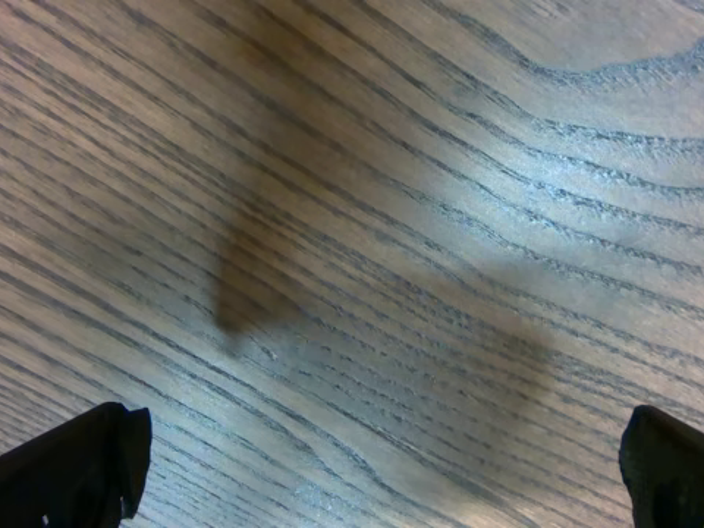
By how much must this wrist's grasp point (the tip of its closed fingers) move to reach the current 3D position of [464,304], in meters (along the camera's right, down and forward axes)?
(0.026, -0.024, 0.026)

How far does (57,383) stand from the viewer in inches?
5.18

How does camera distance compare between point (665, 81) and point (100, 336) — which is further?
point (100, 336)

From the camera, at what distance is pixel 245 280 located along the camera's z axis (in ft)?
0.40

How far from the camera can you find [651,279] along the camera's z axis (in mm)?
116

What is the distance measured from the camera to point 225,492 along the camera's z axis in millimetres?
137

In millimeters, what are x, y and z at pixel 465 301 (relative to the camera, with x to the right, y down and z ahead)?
(29, 10, 121)

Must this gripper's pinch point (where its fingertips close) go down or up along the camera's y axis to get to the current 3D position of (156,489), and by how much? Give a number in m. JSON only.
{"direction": "down", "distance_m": 0.031}

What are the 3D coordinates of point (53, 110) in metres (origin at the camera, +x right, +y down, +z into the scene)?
(-0.071, -0.037, 0.116)

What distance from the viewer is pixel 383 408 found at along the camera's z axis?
12.8 cm

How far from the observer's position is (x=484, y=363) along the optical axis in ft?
0.41

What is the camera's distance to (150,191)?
0.12 m

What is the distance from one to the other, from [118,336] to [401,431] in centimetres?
8.0

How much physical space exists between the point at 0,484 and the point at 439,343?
92 millimetres

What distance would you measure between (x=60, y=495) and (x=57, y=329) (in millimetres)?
65

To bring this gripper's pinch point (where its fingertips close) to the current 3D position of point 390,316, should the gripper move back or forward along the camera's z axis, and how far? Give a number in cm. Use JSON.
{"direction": "forward", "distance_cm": 2.7}

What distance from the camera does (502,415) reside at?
0.13 metres

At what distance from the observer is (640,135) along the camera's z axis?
4.30 inches

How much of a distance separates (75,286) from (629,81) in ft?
0.47

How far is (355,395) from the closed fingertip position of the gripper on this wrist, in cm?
3.3

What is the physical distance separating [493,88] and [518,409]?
0.271ft

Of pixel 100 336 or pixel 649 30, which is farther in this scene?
pixel 100 336

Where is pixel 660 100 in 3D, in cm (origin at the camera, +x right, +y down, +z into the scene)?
(7.2, -3.8, 10.7)
